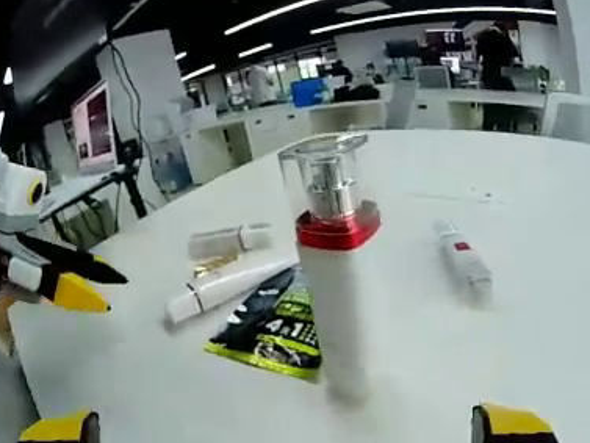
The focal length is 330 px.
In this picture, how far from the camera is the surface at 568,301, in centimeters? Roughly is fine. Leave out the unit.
22
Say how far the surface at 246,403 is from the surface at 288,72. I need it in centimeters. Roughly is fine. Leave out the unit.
596
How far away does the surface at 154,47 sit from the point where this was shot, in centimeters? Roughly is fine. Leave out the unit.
430
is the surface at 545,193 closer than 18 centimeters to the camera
no
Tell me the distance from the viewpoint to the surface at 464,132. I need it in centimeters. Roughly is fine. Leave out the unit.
95
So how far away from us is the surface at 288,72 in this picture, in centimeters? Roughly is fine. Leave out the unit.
548
